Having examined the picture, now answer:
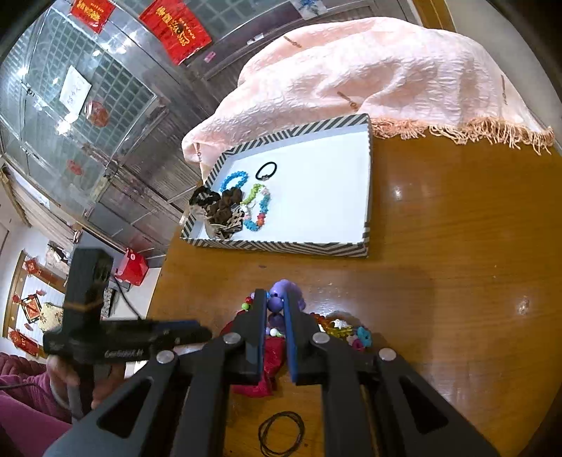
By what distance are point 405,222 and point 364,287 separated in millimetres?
88

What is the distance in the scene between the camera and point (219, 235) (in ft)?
1.108

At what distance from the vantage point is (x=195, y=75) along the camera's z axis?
1.820 feet

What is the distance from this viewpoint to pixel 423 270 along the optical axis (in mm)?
173

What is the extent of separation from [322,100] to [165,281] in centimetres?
48.4

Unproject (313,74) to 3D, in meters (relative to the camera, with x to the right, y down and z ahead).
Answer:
(0.081, -0.319, 0.319)

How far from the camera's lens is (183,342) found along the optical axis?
0.572ft

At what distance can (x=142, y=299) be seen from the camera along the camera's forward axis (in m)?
2.111

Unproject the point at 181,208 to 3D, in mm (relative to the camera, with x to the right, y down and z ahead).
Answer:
(-623, -215, 1373)

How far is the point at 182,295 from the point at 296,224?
0.240m

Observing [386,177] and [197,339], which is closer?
[197,339]

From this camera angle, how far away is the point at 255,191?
37.1cm

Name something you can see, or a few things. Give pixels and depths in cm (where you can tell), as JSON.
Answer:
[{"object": "purple bead bracelet", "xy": [281, 292]}, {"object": "pink scarf", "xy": [351, 70], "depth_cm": 25.6}]

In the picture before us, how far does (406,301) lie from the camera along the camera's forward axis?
0.559 feet

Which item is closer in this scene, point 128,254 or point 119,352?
point 119,352

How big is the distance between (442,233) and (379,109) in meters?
0.249

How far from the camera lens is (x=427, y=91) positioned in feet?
0.661

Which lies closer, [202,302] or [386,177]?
[386,177]
